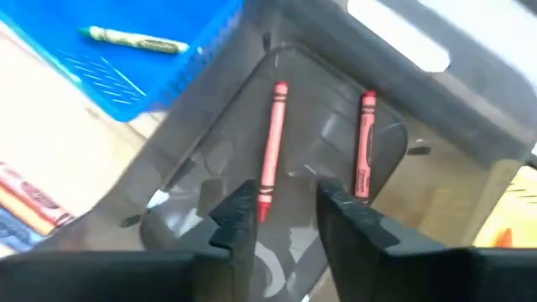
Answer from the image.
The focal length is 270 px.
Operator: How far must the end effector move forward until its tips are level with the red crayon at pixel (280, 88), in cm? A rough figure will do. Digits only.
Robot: 10
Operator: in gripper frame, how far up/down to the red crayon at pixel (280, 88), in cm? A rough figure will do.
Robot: up: 3
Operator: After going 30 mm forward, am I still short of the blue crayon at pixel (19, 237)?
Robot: yes
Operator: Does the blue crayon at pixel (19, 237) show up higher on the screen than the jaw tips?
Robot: no
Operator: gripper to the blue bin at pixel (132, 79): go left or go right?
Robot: left
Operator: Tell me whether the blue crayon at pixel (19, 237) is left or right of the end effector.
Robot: left
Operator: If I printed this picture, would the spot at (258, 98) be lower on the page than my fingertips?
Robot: no
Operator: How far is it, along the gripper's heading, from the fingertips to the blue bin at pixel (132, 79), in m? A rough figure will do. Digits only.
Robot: 0.10
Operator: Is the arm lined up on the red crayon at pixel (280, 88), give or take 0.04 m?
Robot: yes
